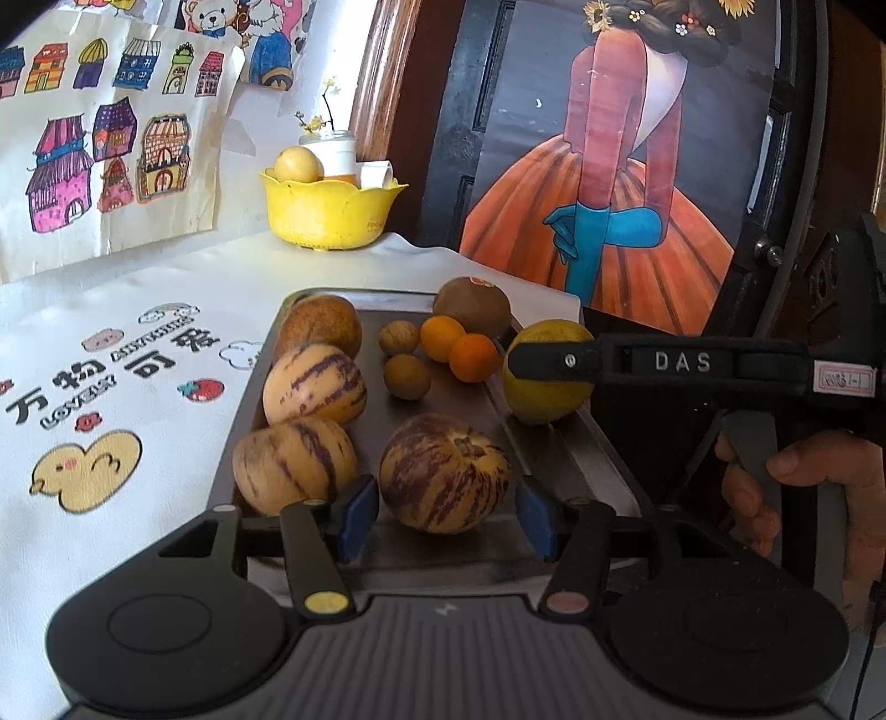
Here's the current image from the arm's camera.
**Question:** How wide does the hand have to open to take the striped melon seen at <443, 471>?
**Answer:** 4.4 cm

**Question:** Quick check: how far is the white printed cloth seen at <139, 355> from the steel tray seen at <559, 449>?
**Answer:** 29.3 cm

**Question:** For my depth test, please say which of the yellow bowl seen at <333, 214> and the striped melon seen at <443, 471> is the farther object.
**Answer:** The yellow bowl

